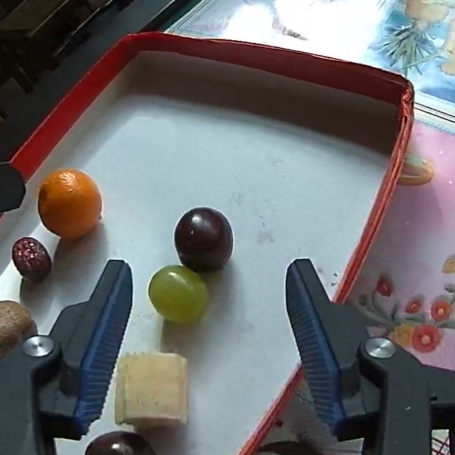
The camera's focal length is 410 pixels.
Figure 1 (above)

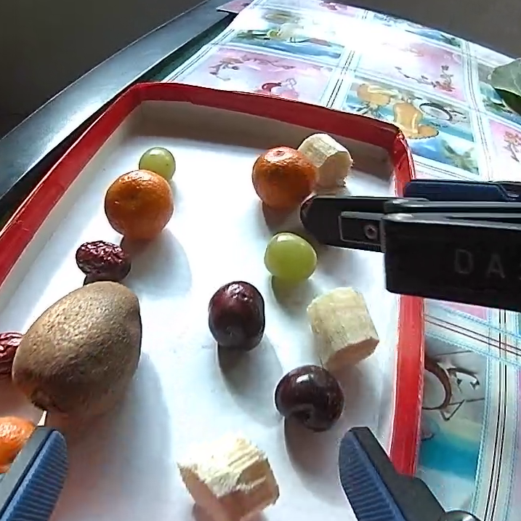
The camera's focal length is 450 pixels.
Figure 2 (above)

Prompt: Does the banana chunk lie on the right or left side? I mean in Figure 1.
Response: Left.

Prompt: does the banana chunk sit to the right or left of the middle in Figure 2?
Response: Right.

